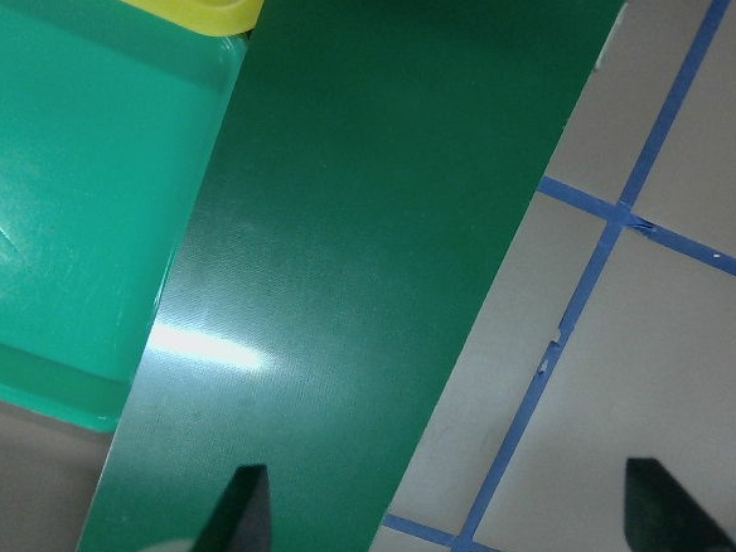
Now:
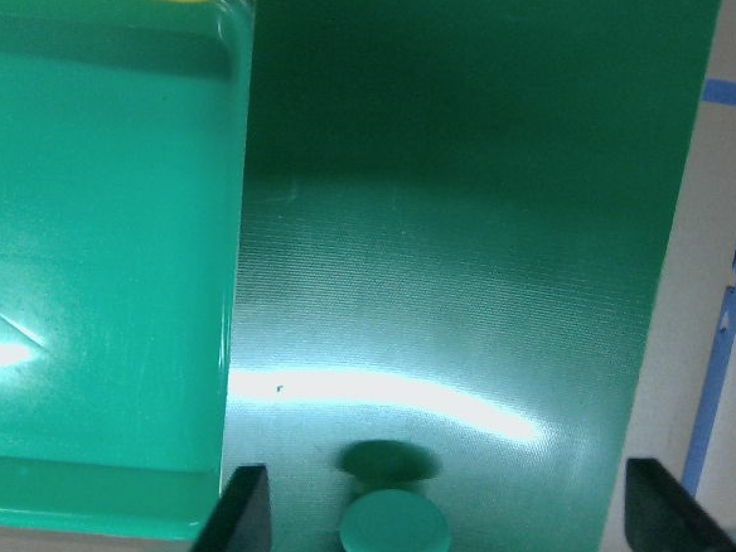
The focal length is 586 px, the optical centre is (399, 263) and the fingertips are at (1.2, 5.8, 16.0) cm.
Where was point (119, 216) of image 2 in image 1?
[106, 169]
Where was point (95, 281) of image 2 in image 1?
[73, 213]
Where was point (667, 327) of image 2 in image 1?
[500, 360]
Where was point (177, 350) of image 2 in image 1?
[124, 282]
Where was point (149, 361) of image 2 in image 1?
[100, 284]
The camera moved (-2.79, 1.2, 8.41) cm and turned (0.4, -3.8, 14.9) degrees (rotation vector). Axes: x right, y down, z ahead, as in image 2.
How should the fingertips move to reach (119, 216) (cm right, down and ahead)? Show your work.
Same point in image 1: (106, 169)
Lens distortion: small
Corrected for the turn = (106, 169) rotated by (-0.4, 3.8, -14.9) degrees = (140, 247)
Parallax in y = 247 - 216 = 31 px
Pixels from centre = 247 - 263 = -16 px
Depth = (focal length · move down - pixels from centre · move ahead) / parallax = (586 · 1.2 - (-16) · 8.41) / 31 = (703.2 - (-134.56)) / 31 = 837.76 / 31 = 27.0 cm
Right of the camera = (x - centre x) · depth / focal length = (119 - 399) · 27.0 / 586 = -12.9 cm
Down from the camera = (y - centre y) · depth / focal length = (216 - 263) · 27.0 / 586 = -2.2 cm
From the fingertips = (right, down, depth) - fingertips = (-12.9, -2.2, 27.0) - (1.2, 5.8, 16.0) = (-14.1, -8.0, 11.0) cm
Is that point where the fingertips would close? no
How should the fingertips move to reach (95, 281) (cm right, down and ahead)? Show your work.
Same point in image 1: (73, 213)
Lens distortion: small
Corrected for the turn = (73, 213) rotated by (-0.4, 3.8, -14.9) degrees = (121, 296)
Parallax in x = 121 - 95 = 26 px
Pixels from centre = 121 - 399 = -278 px
Depth = (focal length · move right - pixels from centre · move ahead) / parallax = (586 · (-2.79) - (-278) · 8.41) / 26 = (-1634.94 - (-2337.98)) / 26 = 703.04 / 26 = 27.0 cm
Right of the camera = (x - centre x) · depth / focal length = (95 - 399) · 27.0 / 586 = -14.0 cm
Down from the camera = (y - centre y) · depth / focal length = (281 - 263) · 27.0 / 586 = 0.8 cm
From the fingertips = (right, down, depth) - fingertips = (-14.0, 0.8, 27.0) - (1.2, 5.8, 16.0) = (-15.2, -5.0, 11.0) cm
Is that point where the fingertips would close? no
